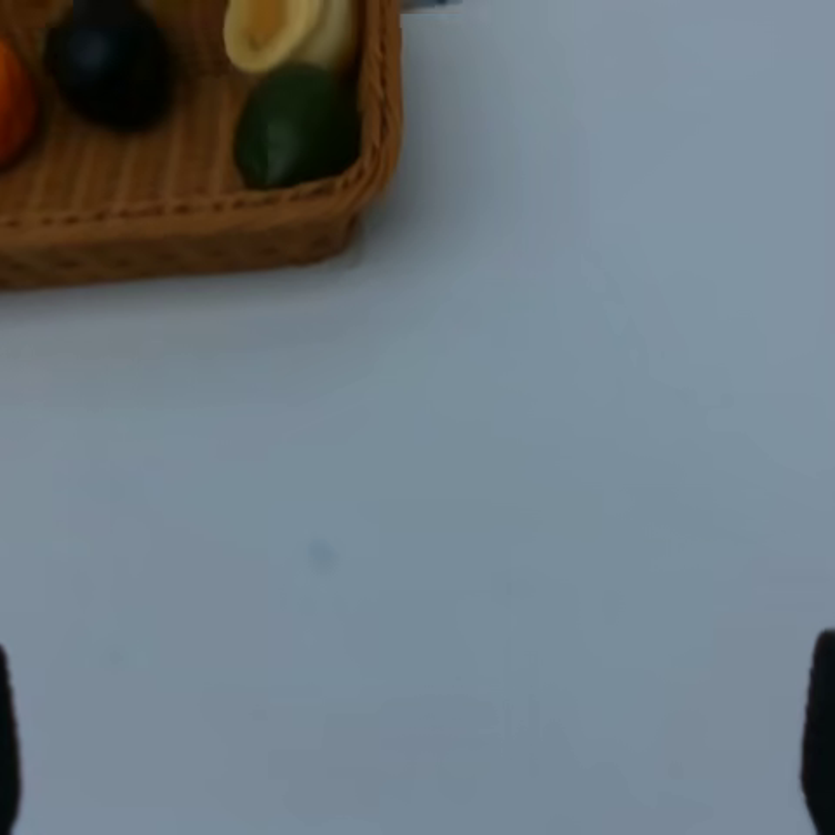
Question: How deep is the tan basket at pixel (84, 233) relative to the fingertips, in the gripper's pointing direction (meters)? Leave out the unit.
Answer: 0.355

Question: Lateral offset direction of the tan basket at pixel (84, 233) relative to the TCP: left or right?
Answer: left

